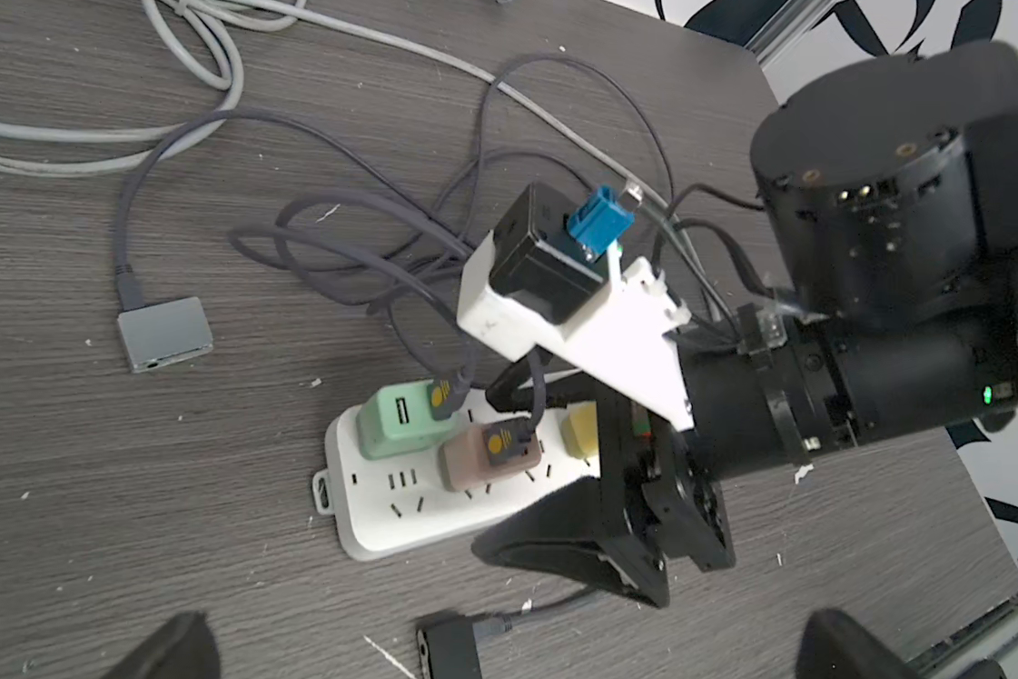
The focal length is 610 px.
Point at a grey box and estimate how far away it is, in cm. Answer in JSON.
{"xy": [168, 335], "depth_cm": 31.8}
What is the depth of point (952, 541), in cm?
59.9
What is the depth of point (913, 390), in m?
0.195
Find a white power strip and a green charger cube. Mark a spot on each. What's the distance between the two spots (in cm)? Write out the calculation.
White power strip: at (392, 505), depth ≈ 31.3 cm
Green charger cube: at (399, 426), depth ≈ 29.4 cm
Difference in the image plane ≈ 4.2 cm
Depth difference = 31.3 - 29.4 = 1.9 cm
Distance = √(difference in the image plane² + depth difference²) = √(4.2² + 1.9²) = 4.6 cm
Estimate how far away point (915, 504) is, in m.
0.599
